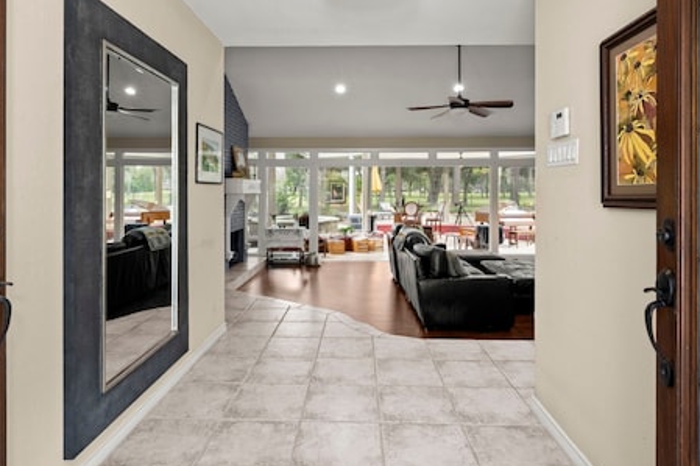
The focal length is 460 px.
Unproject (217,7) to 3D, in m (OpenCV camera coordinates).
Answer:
(-0.89, -1.53, 2.94)

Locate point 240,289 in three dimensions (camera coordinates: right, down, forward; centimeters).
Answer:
(-144, 72, 604)

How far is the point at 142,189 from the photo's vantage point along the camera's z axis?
8.13 ft

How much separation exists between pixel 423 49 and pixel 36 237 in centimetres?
627

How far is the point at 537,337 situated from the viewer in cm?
260

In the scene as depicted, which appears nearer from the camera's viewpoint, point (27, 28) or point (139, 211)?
point (27, 28)

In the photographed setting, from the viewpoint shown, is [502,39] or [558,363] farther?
[502,39]

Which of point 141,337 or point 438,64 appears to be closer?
point 141,337

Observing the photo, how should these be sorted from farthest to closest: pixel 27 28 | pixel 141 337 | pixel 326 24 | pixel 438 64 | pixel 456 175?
pixel 456 175, pixel 438 64, pixel 326 24, pixel 141 337, pixel 27 28

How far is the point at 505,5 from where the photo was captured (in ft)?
9.48

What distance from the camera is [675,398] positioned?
47.4 inches

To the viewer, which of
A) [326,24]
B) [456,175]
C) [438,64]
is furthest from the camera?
[456,175]

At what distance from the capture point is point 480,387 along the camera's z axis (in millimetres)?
2999

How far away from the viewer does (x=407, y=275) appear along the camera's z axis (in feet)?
16.3

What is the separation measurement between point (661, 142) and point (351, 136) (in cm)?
794

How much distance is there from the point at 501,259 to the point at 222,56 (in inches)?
169

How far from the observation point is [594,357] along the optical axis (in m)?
1.93

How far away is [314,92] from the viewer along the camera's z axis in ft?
25.7

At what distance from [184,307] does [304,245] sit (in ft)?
17.5

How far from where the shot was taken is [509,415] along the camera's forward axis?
2624 mm

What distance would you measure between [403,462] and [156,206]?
6.25 ft

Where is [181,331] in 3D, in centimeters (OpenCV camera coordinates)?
(-112, 64, 306)

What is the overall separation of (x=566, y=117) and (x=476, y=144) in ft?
23.6
